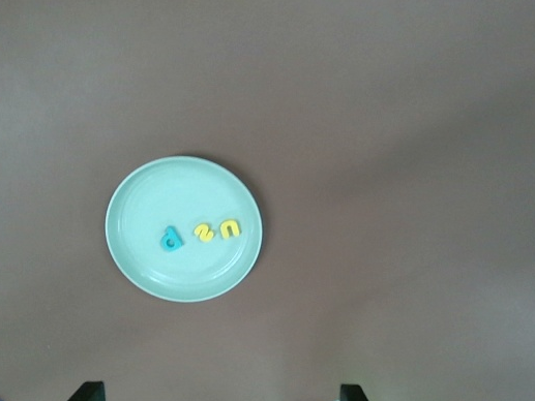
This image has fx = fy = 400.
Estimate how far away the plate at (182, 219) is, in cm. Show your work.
Real size ≈ 19.7 cm
Edge pixels: (106, 228), (261, 228)
Size in pixels = 261 − 106 = 155 px
Depth = focal length × real size ÷ size in pixels = 400 × 19.7 ÷ 155 = 50.8 cm
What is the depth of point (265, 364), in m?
0.636
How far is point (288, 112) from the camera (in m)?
0.484
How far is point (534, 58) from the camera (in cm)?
47.7
